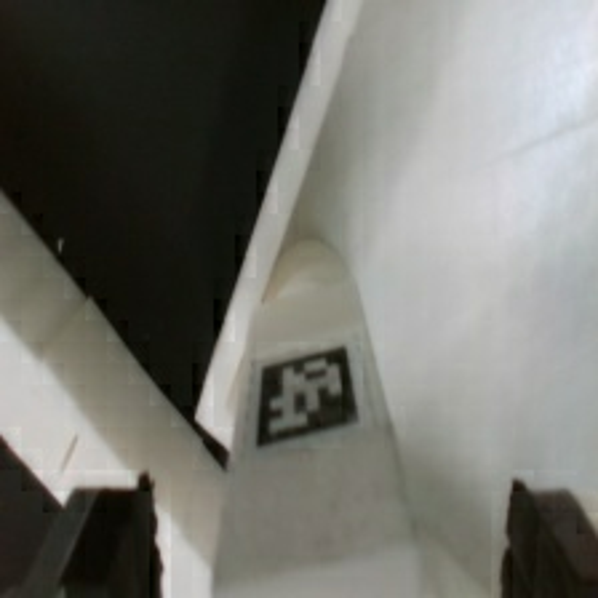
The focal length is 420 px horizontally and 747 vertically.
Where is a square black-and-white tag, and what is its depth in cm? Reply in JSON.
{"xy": [303, 396], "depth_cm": 8.3}
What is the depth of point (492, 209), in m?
0.137
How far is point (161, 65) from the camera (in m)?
0.130
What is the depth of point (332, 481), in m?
0.067
